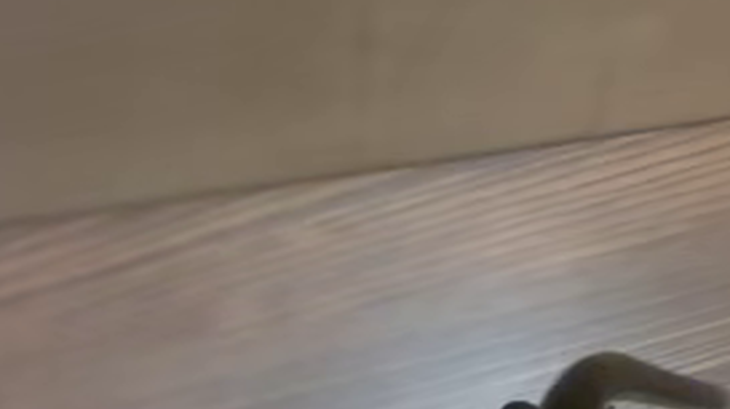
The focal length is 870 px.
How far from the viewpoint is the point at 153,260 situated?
514 millimetres

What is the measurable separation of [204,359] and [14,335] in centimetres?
9.4

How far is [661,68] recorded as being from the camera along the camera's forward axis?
19.19 inches

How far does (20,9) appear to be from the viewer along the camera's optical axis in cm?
37.5

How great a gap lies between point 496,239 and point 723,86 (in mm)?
175

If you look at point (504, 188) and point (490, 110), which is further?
point (504, 188)

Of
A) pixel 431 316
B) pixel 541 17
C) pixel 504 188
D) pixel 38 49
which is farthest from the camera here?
pixel 504 188

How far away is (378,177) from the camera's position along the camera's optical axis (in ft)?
1.761

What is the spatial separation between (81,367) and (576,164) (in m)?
0.297

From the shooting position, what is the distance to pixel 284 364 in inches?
19.24

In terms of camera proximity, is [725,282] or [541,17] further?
[725,282]

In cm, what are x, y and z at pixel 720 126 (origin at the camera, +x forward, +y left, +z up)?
(55.5, -24.1, 5.2)

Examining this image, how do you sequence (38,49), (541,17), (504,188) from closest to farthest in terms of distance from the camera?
(38,49) < (541,17) < (504,188)

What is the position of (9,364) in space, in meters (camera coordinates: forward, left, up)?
(0.490, 0.171, -0.079)

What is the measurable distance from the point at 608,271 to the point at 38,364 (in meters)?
0.307

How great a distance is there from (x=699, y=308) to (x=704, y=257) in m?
0.034

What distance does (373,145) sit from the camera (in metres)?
0.512

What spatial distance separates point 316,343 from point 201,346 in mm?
59

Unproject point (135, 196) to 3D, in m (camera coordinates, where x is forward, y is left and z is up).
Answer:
(0.520, 0.122, 0.006)

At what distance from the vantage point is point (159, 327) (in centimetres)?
49.8

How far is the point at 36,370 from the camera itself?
0.490 meters

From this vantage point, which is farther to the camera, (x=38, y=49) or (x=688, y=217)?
(x=688, y=217)

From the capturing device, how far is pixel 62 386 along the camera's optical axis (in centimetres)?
48.5
